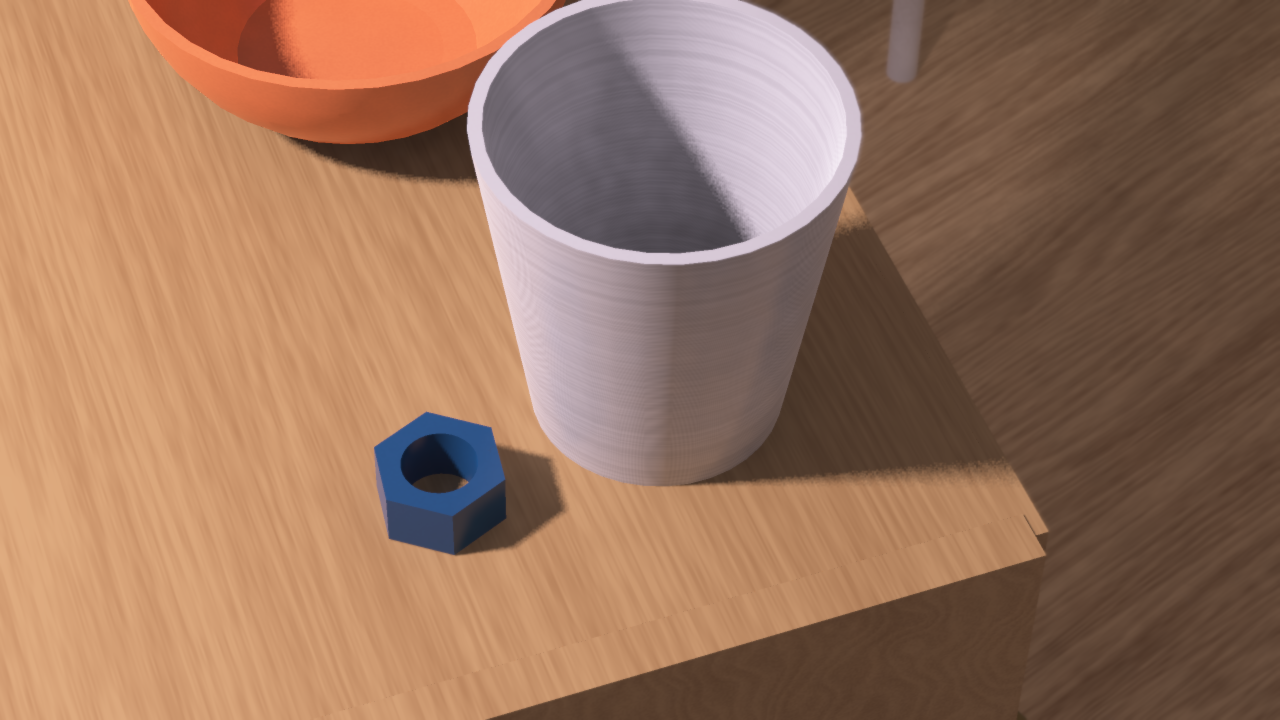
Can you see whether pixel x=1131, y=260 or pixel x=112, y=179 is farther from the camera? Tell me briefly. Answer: It's pixel x=1131, y=260.
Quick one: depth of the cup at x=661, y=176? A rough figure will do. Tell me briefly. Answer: About 691mm.
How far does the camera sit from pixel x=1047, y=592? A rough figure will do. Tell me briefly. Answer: It's about 2504mm away.
